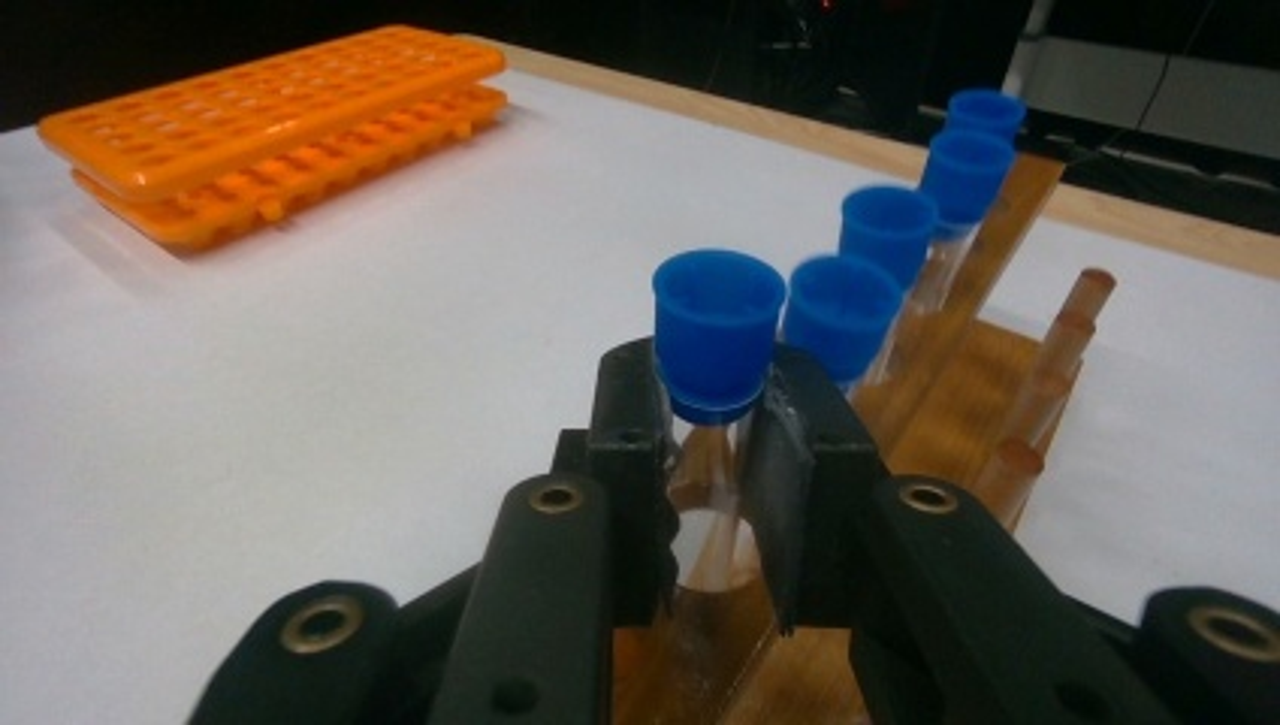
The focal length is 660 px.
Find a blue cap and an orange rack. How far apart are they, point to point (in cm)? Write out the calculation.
Blue cap: at (716, 288), depth ≈ 8.4 cm
Orange rack: at (200, 155), depth ≈ 32.5 cm
Gap across the image ≈ 24.7 cm
Depth gap = 32.5 - 8.4 = 24.1 cm
Total distance = √(gap across the image² + depth gap²) = √(24.7² + 24.1²) = 34.5 cm
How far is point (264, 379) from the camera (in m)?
0.271
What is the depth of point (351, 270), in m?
0.330
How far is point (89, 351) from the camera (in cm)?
28.6
